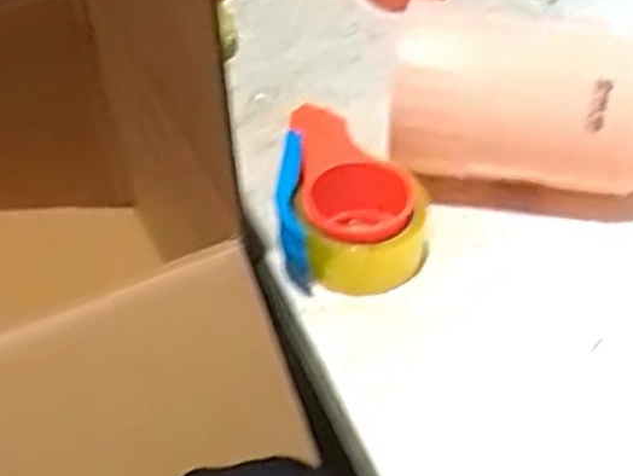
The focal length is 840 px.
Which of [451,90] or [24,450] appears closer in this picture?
[24,450]

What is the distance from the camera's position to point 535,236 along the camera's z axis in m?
0.64

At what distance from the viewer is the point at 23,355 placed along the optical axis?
0.52 meters

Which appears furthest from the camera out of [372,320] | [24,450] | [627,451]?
[372,320]

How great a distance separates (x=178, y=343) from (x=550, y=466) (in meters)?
0.25

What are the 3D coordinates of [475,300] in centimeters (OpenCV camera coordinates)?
(11.5, 4.5, 60.2)

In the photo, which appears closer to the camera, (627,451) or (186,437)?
(627,451)

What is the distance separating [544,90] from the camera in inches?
23.42

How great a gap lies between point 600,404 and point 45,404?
0.35 meters

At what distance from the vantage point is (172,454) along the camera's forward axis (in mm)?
579

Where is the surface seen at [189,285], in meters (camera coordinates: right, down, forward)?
(-0.085, 0.032, 0.569)

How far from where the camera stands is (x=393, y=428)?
530 millimetres

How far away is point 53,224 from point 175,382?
558 millimetres

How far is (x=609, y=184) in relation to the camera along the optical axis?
0.60 m

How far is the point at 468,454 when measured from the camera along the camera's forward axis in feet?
1.66

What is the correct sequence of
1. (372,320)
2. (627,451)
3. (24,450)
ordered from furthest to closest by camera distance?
(372,320), (24,450), (627,451)

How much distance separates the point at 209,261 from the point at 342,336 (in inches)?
4.13

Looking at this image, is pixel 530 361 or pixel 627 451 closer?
pixel 627 451

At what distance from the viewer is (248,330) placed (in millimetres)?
584

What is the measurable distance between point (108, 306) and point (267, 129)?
0.920 ft

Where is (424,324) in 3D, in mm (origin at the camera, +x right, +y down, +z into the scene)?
(76, 61, 589)

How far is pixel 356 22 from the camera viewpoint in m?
0.87

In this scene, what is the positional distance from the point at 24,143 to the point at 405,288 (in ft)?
1.87
